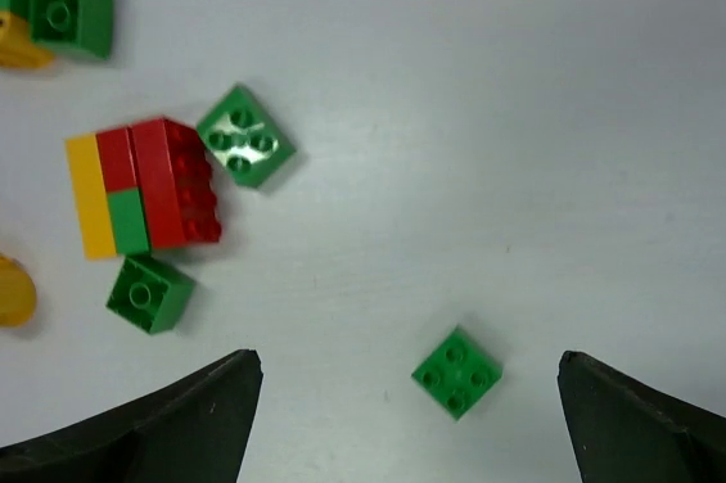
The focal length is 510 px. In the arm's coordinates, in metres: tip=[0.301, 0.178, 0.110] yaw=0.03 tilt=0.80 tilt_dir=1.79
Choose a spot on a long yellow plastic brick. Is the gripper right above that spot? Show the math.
Long yellow plastic brick: at (81, 149)
Where the gripper would land: (452, 317)
Error right in the image ≈ -0.183 m
Error up in the image ≈ 0.087 m
Image right, in the arm's axes = (cos(yaw), sin(yaw)) = (cos(0.03), sin(0.03)) = (1.000, 0.030)
Image up, in the arm's axes = (-sin(yaw), cos(yaw)) = (-0.030, 1.000)
Move = error right × image right + error up × image up = -0.183 × (1.000, 0.030) + 0.087 × (-0.030, 1.000) = (-0.186, 0.082) m
Goal = tip + move = (0.301, 0.178) + (-0.186, 0.082) = (0.115, 0.260) m
Length of the move = √((-0.186)² + 0.082²) = 0.203 m
Lined up (within 0.02 m)? 0.203 ≥ 0.02, so no
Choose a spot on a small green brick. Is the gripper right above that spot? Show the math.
Small green brick: at (149, 294)
Where the gripper would land: (452, 317)
Error right in the image ≈ -0.154 m
Error up in the image ≈ 0.012 m
Image right, in the arm's axes = (cos(yaw), sin(yaw)) = (cos(0.03), sin(0.03)) = (1.000, 0.030)
Image up, in the arm's axes = (-sin(yaw), cos(yaw)) = (-0.030, 1.000)
Move = error right × image right + error up × image up = -0.154 × (1.000, 0.030) + 0.012 × (-0.030, 1.000) = (-0.154, 0.007) m
Goal = tip + move = (0.301, 0.178) + (-0.154, 0.007) = (0.147, 0.185) m
Length of the move = √((-0.154)² + 0.007²) = 0.154 m
Lined up (within 0.02 m)? 0.154 ≥ 0.02, so no
